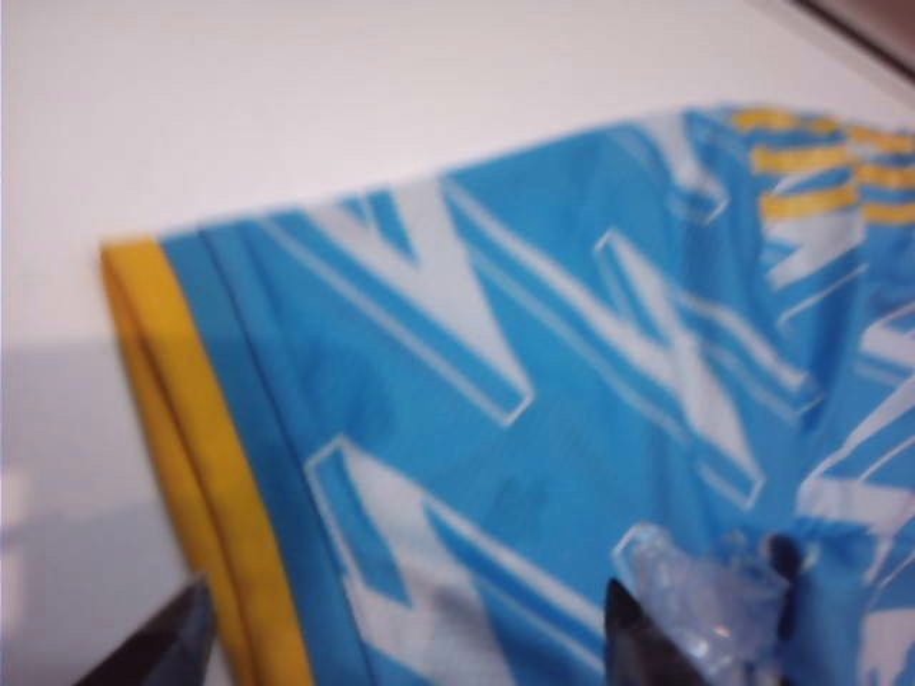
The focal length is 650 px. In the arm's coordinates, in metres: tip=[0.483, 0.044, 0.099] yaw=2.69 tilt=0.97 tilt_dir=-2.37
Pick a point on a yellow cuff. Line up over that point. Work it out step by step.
Yellow cuff: pixel (202, 473)
Spot straight below the gripper: (305, 602)
Offset right in the picture: about -0.026 m
Offset up in the picture: about 0.025 m
Picture right, in the arm's axes = (cos(yaw), sin(yaw)) = (cos(2.69), sin(2.69)) = (-0.900, 0.436)
Picture up, in the arm's axes = (-sin(yaw), cos(yaw)) = (-0.436, -0.900)
Move = offset right * picture right + offset up * picture up = -0.026 * (-0.900, 0.436) + 0.025 * (-0.436, -0.900) = (0.013, -0.034) m
New position = tip + move = (0.483, 0.044) + (0.013, -0.034) = (0.496, 0.010) m
Distance to move = sqrt(0.013^2 + (-0.034)^2) = 0.036 m
Lined up to begin with (within 0.02 m)? 0.036 >= 0.02, so no
